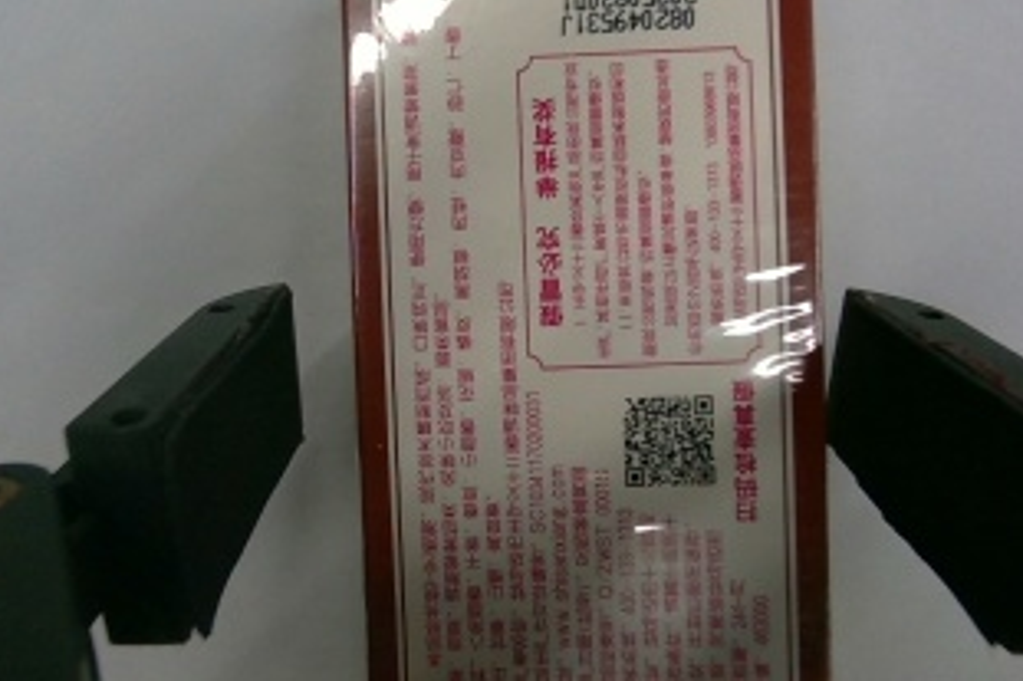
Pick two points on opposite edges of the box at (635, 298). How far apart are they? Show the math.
Real size ~ 5.7 cm
Endpoints: (357, 309), (817, 291)
Size in the image = sqrt((817 - 357)**2 + (309 - 291)**2) = 460 px
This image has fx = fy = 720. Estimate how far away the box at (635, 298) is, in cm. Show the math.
Depth = focal length * real size / size in the image = 720 * 5.7 / 460 = 8.9 cm
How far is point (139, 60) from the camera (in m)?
0.12
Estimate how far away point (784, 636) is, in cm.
8.8
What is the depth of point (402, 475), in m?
0.09
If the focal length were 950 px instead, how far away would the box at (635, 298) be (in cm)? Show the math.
Depth = focal length * real size / size in the image = 950 * 5.7 / 460 = 11.8 cm
